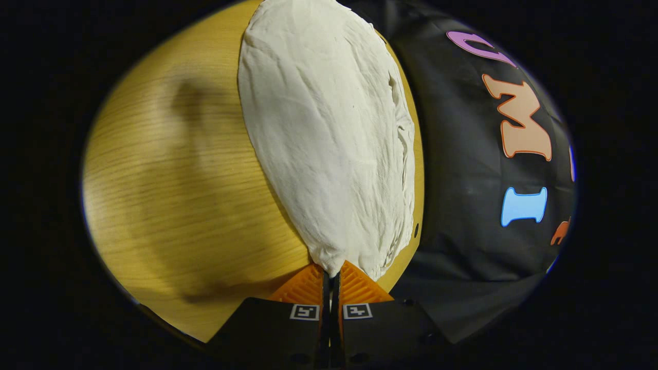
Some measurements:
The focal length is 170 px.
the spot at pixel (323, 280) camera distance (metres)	0.097
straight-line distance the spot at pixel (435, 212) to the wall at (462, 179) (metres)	0.190
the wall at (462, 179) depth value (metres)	0.452
